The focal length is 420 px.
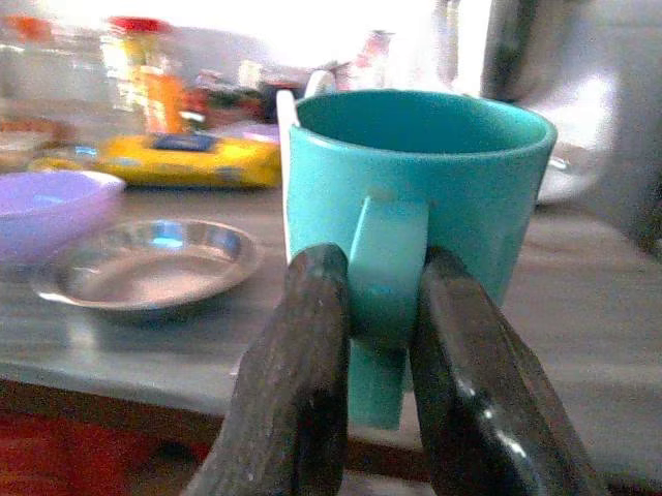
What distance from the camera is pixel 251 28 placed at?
2.795ft

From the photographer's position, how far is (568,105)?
0.55 meters

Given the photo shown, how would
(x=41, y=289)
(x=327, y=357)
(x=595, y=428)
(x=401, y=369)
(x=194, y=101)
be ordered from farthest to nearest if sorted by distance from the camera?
(x=194, y=101) > (x=41, y=289) > (x=595, y=428) > (x=401, y=369) > (x=327, y=357)

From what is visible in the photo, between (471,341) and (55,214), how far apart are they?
38.2 cm

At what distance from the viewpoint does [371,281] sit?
80 mm

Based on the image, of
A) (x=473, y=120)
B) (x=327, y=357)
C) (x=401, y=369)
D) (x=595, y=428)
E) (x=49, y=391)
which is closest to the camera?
(x=327, y=357)

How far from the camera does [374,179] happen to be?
96 mm

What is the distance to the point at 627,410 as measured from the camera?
23.5cm

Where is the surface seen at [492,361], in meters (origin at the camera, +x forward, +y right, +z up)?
(0.060, 0.024, -0.017)

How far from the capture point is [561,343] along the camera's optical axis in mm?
293

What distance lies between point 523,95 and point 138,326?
1.820 feet

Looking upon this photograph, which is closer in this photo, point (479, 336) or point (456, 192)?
point (479, 336)

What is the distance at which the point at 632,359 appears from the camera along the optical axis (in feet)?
0.91

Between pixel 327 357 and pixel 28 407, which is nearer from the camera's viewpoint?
pixel 327 357

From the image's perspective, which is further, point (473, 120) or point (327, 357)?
point (473, 120)

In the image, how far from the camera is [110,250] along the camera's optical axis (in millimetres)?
376

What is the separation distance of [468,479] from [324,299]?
0.03 meters

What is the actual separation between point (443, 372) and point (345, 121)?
0.12 metres

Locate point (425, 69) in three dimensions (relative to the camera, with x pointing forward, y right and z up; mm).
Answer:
(612, 141, 251)

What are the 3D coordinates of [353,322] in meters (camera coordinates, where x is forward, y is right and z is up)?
(0.081, 0.005, -0.016)

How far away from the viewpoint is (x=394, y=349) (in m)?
0.08

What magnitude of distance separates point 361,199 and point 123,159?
56.0cm

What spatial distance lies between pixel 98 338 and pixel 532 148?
296 millimetres
